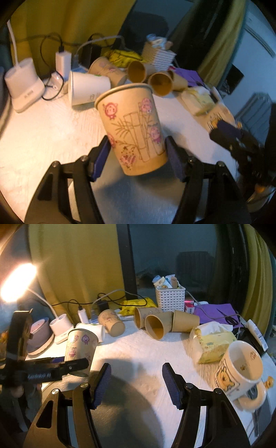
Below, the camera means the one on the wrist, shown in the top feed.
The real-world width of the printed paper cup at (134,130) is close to 5.5 cm.
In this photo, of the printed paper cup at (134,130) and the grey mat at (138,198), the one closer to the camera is the printed paper cup.
